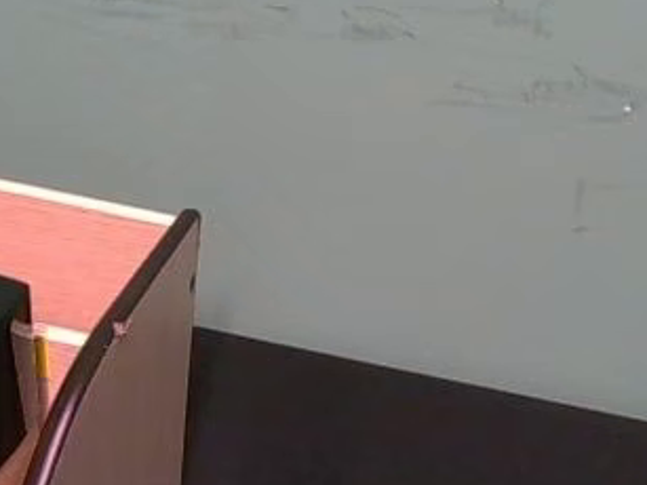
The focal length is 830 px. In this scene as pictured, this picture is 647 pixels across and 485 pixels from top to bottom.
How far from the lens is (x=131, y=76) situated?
40.5 centimetres

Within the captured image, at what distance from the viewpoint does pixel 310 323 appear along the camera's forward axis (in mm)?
453

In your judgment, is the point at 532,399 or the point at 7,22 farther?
the point at 532,399

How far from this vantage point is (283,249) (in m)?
0.43

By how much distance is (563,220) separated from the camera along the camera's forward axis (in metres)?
0.41

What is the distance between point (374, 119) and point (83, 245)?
0.582 feet

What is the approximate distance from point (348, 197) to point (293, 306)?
72 millimetres

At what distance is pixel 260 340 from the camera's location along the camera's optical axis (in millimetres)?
443

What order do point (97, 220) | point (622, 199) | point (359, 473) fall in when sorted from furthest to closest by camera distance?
1. point (622, 199)
2. point (359, 473)
3. point (97, 220)

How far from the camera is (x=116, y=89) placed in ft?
1.34

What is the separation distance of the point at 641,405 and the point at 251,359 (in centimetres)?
21.6

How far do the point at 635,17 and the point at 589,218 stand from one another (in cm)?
9.6

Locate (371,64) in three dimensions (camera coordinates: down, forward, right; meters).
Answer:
(-0.081, 0.383, 0.022)

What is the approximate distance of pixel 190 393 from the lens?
0.39 metres

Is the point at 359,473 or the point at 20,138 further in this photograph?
the point at 20,138

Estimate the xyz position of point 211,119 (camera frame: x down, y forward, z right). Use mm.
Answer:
(-60, 408, -54)

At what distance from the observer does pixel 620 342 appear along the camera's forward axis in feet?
1.42

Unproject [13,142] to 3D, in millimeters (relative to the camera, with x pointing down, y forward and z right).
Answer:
(-51, 431, -159)

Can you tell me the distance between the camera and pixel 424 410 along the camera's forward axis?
40.4 centimetres

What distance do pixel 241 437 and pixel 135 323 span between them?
16.8 cm

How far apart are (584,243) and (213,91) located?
0.20 metres

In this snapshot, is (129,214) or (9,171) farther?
(9,171)

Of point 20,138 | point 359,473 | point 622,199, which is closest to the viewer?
point 359,473
